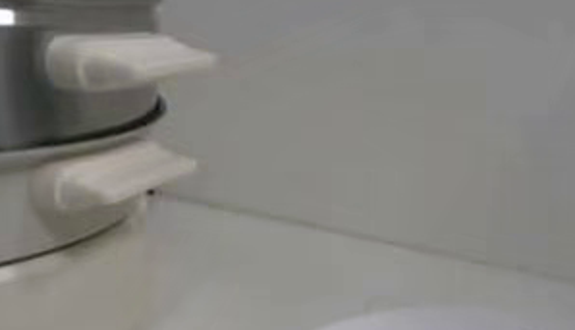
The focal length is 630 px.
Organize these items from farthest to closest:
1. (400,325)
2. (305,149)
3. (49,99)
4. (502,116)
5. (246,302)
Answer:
(305,149) → (502,116) → (246,302) → (400,325) → (49,99)

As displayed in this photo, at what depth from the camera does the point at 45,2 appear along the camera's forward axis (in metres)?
0.306

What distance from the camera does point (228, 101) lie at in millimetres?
654

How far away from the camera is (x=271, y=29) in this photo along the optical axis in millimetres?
623

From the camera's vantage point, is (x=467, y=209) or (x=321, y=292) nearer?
(x=321, y=292)

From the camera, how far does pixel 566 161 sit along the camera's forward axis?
53.8cm

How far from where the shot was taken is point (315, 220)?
0.646m

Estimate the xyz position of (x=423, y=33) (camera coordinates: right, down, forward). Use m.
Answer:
(0.123, -0.117, 0.568)

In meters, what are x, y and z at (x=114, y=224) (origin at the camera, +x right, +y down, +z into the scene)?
(-0.100, 0.036, 0.386)

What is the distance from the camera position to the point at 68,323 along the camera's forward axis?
35.8 cm

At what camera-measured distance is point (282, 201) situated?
0.655 metres

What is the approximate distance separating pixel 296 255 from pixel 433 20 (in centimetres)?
24.4

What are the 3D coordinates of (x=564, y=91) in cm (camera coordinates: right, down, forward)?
(24.0, -6.4, 52.8)

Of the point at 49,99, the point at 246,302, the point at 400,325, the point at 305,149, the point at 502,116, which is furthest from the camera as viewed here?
the point at 305,149

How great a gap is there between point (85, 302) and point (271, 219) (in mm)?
310

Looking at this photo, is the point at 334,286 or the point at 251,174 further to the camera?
the point at 251,174

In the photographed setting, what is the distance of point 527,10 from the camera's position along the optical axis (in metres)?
0.528

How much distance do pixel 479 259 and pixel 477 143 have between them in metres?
0.113

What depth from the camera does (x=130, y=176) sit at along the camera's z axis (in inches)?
13.29

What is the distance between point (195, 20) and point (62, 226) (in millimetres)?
355

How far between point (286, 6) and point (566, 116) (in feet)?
0.907

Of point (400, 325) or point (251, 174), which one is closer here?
point (400, 325)

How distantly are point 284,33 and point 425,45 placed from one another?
136 mm
